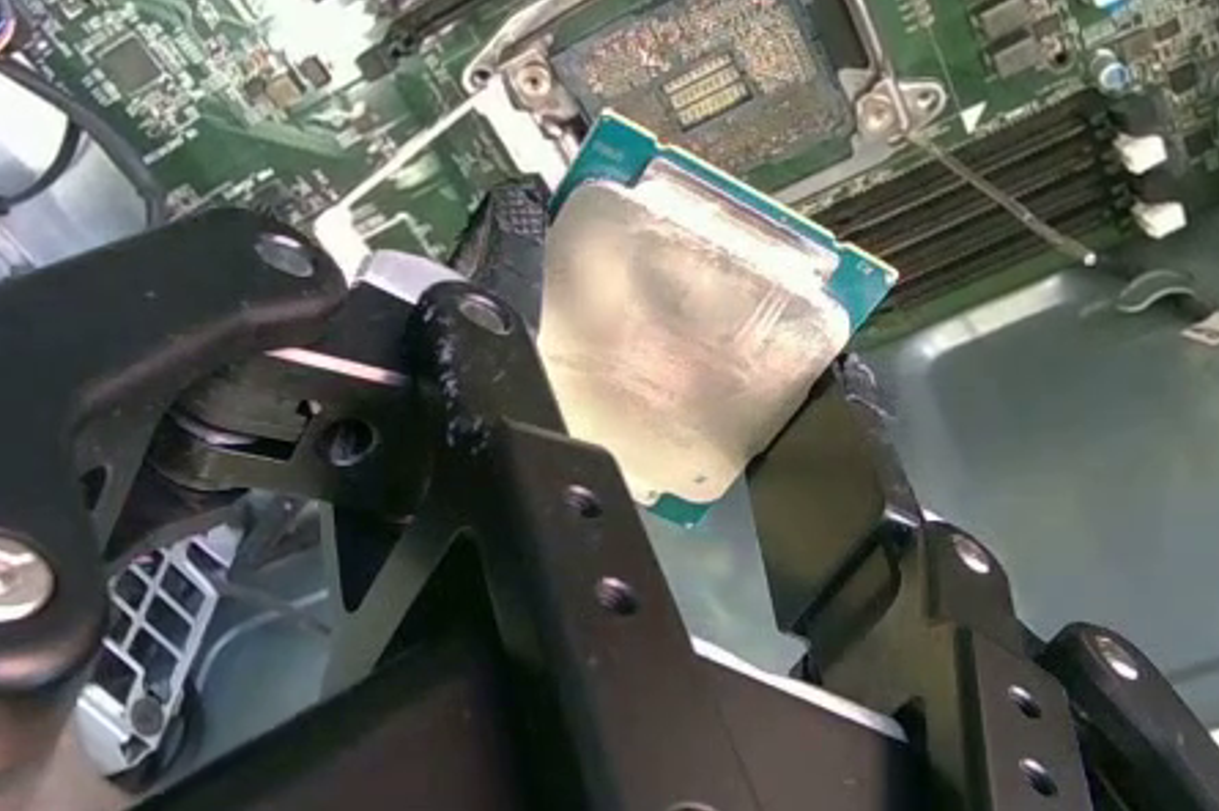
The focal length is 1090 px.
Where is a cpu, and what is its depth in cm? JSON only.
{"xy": [686, 319], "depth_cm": 14.2}
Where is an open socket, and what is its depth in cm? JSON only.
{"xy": [708, 72], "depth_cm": 26.0}
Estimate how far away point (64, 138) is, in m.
0.277
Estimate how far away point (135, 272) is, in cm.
9.1
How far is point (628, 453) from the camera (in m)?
0.155
